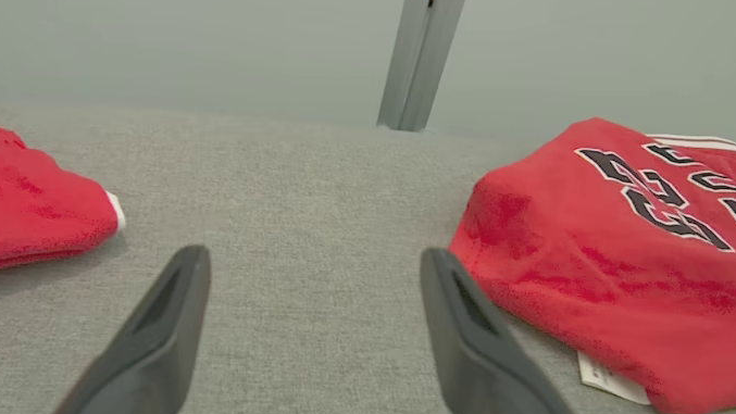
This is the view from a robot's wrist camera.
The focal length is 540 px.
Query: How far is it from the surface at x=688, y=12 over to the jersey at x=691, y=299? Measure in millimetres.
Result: 618 mm.
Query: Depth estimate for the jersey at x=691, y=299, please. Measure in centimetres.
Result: 30.3 cm.
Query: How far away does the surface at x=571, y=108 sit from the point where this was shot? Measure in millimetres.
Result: 825 mm.
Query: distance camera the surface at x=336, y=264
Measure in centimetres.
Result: 28.0 cm.
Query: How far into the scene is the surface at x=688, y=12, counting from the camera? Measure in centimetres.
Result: 77.4 cm.
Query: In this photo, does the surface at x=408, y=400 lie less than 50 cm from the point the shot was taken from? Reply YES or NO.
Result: YES.
